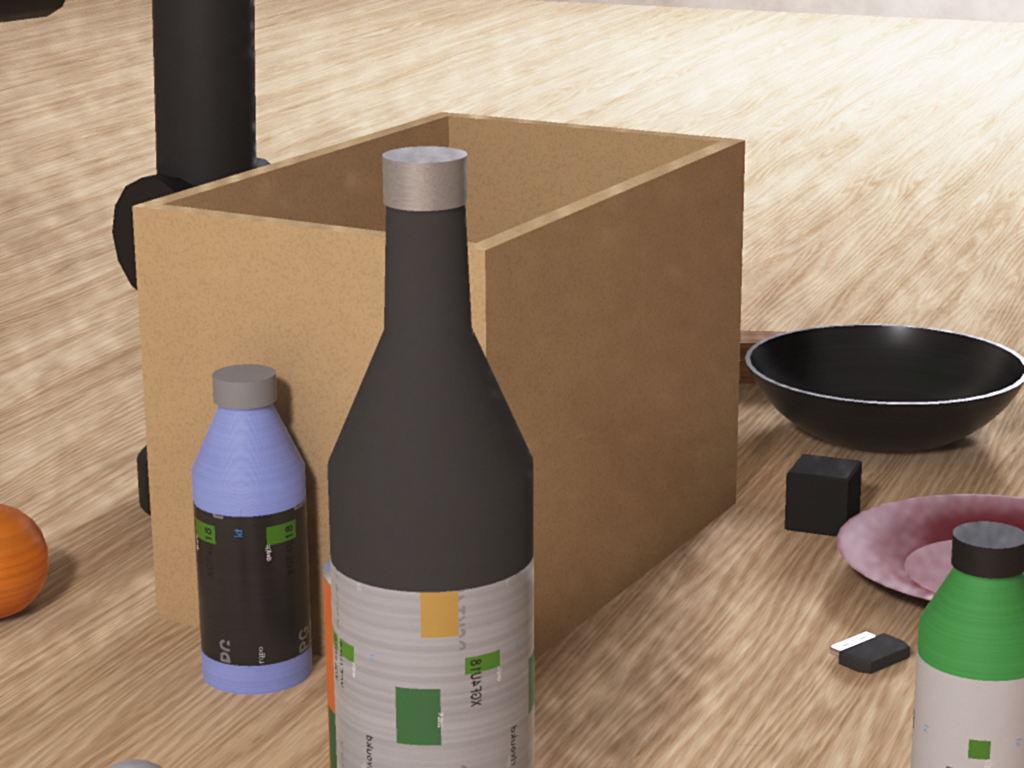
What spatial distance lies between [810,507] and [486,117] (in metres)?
0.303

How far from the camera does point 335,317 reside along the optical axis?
39.63 inches

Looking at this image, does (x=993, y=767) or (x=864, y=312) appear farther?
(x=864, y=312)

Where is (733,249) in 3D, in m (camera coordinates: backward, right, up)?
(-1.214, 0.126, 0.077)

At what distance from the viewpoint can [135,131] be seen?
245.3 cm

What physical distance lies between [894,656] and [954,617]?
0.196m

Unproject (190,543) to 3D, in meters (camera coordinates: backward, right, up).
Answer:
(-1.089, -0.165, -0.082)

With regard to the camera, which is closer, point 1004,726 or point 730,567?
point 1004,726

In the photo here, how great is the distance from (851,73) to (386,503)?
7.153ft

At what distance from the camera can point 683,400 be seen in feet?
3.872

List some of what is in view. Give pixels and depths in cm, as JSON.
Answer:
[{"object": "bottle", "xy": [431, 512], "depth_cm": 75.0}, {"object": "block", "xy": [822, 494], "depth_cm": 121.3}]

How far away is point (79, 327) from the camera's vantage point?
65.09 inches

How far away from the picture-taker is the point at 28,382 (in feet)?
4.971

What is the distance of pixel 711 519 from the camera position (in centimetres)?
124.1

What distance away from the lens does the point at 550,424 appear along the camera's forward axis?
103.9 centimetres

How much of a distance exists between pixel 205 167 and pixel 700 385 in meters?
0.303

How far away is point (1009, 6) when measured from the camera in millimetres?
3288

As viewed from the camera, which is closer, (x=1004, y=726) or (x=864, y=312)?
(x=1004, y=726)
